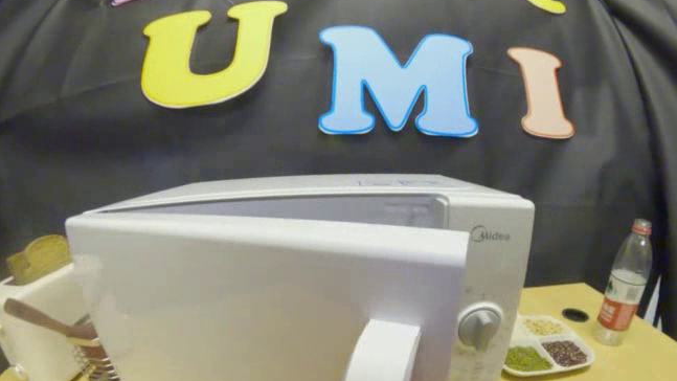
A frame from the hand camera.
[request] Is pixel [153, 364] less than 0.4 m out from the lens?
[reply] Yes
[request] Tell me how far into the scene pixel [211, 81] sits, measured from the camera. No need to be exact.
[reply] 0.70 m
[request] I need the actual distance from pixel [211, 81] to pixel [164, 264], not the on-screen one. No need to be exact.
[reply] 0.65 m
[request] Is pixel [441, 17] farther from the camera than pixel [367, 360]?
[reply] Yes
